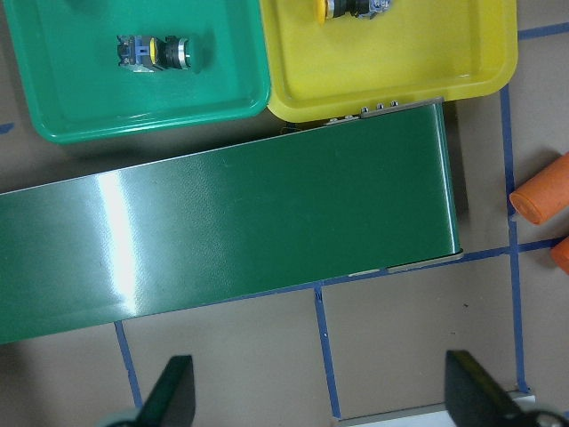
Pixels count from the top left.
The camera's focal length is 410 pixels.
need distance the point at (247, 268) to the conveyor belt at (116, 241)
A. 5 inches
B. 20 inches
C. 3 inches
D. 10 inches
A
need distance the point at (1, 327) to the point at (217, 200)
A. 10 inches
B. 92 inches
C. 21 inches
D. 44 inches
A
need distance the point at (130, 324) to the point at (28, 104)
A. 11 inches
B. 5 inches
A
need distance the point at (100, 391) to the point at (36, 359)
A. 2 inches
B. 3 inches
B
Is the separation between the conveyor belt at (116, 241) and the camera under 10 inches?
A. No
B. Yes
A
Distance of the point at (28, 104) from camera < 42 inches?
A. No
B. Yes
B
